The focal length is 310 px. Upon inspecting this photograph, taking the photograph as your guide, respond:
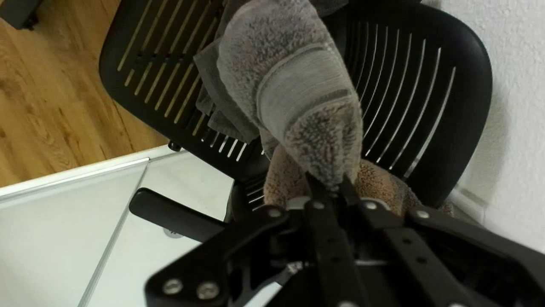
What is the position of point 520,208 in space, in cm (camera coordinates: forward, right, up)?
(51.1, 40.6, -8.8)

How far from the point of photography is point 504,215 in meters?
0.549

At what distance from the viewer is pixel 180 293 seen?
0.268ft

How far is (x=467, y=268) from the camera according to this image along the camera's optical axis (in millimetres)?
106

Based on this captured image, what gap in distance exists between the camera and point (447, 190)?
17.02 inches

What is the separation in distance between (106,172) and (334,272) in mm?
1406

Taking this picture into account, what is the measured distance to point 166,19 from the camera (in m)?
0.659

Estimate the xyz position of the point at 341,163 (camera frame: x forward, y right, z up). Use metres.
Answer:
(0.156, 0.035, -0.004)

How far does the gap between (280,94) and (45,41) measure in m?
1.255

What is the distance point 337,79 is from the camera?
6.21 inches

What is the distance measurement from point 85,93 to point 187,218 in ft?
2.830

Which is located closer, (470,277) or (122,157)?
(470,277)

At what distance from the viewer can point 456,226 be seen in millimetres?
113

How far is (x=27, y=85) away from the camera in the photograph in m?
1.126

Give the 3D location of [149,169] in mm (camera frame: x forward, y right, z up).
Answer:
(1270, -500, -59)

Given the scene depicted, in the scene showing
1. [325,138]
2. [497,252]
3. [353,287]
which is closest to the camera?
[353,287]

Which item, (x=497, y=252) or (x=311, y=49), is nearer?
(x=497, y=252)

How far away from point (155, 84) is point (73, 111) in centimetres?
67.2

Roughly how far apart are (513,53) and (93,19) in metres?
1.195

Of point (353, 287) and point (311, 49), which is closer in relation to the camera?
point (353, 287)

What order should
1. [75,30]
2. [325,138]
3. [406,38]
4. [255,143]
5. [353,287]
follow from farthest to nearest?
[75,30] → [255,143] → [406,38] → [325,138] → [353,287]

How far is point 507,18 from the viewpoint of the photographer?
1.462ft

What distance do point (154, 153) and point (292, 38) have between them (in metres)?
1.250
